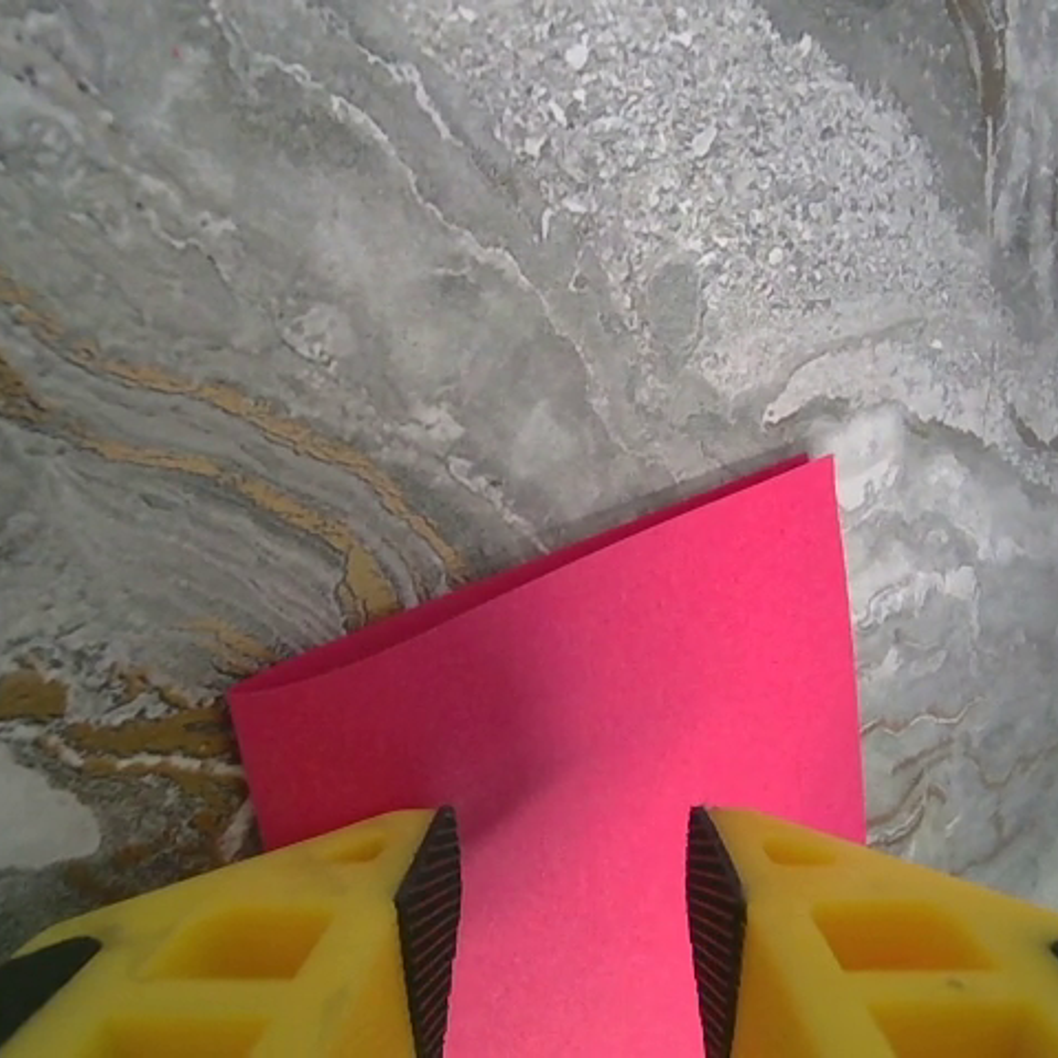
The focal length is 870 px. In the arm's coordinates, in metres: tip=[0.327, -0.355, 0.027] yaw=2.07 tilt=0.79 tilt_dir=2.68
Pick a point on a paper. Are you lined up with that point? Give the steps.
Paper: at (594, 706)
Spot straight below the gripper: (511, 826)
Error right in the image ≈ 0.013 m
Error up in the image ≈ 0.013 m
Image right, in the arm's axes = (cos(yaw), sin(yaw)) = (cos(2.07), sin(2.07)) = (-0.479, 0.878)
Image up, in the arm's axes = (-sin(yaw), cos(yaw)) = (-0.878, -0.479)
Move = error right × image right + error up × image up = 0.013 × (-0.479, 0.878) + 0.013 × (-0.878, -0.479) = (-0.018, 0.005) m
New position = tip + move = (0.327, -0.355) + (-0.018, 0.005) = (0.309, -0.350) m
Distance to move = √((-0.018)² + 0.005²) = 0.019 m
Lined up (within 0.02 m)? 0.019 < 0.02, so yes
